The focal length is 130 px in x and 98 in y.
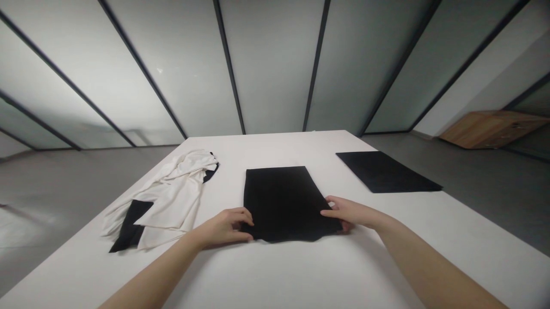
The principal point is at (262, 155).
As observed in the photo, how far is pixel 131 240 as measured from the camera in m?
0.367

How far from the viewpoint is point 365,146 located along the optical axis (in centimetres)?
81.2

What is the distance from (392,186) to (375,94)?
7.291 ft

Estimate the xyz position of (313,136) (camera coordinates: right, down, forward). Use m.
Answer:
(0.365, -0.184, 0.964)

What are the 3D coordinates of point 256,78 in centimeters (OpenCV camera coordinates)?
(-8.2, -123.5, 160.8)

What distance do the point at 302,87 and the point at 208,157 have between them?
5.658ft

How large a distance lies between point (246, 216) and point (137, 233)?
0.321m

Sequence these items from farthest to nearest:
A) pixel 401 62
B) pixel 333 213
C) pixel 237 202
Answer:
pixel 401 62
pixel 237 202
pixel 333 213

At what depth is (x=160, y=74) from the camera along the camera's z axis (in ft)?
5.466

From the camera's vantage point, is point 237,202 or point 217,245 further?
point 237,202

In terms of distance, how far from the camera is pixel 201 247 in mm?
324

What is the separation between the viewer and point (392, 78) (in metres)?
1.732

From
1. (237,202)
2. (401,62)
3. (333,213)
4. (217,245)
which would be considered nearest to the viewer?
(217,245)

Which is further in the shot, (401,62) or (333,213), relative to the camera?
(401,62)

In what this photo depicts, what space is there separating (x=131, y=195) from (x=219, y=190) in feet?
1.082

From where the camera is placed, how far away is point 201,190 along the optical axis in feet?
1.767

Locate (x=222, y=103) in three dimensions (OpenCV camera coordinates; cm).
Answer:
(-58.5, -100.0, 193.6)

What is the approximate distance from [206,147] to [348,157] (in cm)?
84.3

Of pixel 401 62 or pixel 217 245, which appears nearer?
pixel 217 245

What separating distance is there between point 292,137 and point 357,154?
1.334ft

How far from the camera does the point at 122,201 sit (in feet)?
1.633

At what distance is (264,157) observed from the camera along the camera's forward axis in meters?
0.706

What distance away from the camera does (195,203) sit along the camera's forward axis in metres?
0.481
